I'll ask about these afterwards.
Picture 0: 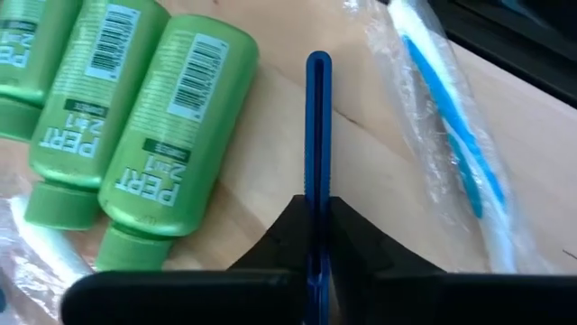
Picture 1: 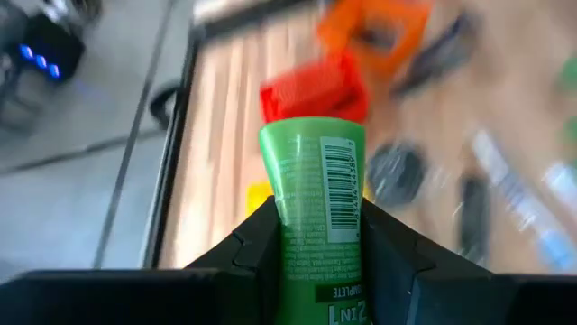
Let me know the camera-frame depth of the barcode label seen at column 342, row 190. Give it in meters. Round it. 0.09
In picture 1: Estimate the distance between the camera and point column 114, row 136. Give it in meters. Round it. 2.60
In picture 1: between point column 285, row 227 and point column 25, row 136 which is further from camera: point column 25, row 136
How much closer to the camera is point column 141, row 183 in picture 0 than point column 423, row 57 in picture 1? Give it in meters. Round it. 0.39
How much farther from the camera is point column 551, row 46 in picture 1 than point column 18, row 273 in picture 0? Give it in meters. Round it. 0.28
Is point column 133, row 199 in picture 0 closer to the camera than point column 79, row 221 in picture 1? yep
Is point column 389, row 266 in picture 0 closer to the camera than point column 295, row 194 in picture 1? yep
